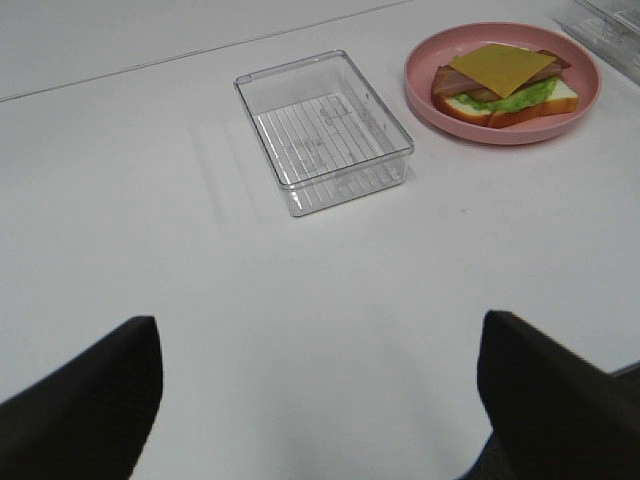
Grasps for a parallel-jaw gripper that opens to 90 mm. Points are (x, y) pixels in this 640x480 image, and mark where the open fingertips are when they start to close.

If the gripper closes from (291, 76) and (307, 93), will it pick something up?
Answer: Yes

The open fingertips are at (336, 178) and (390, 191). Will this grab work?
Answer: No

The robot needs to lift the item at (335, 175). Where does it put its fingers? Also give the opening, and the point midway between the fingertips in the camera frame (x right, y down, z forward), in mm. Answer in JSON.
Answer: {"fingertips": [[233, 142], [275, 133]], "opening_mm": 47, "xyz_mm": [-69, -88, 537]}

